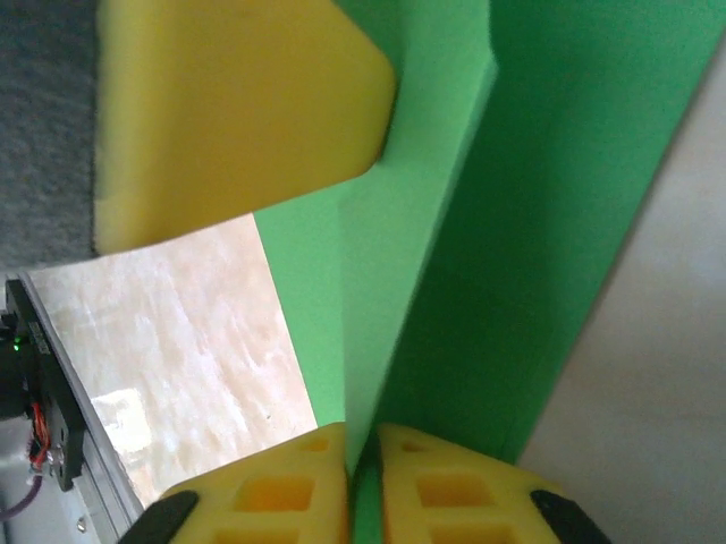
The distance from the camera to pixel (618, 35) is 6.0 cm.
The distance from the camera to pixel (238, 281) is 14.0 cm.
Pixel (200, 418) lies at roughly 16.9 cm from the camera.
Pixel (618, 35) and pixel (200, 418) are 17.0 cm apart.
